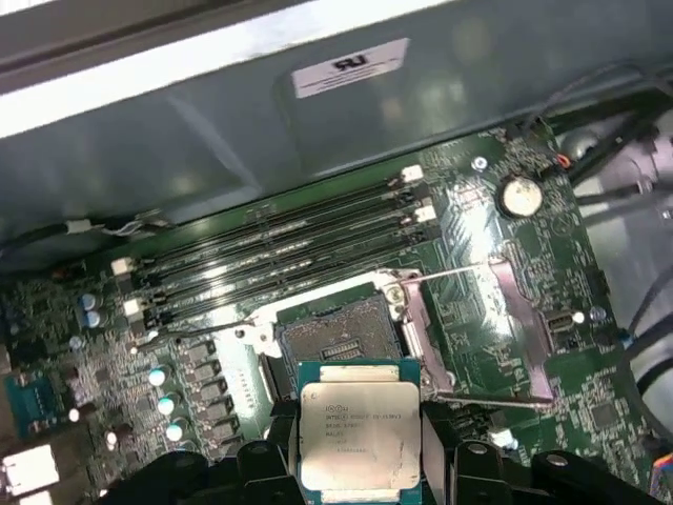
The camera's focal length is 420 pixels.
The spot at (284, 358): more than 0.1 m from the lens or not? Yes.
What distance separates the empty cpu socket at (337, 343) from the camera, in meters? 0.214 m.
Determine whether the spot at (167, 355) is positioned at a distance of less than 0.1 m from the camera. No.
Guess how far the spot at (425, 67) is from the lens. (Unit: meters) 0.122 m.
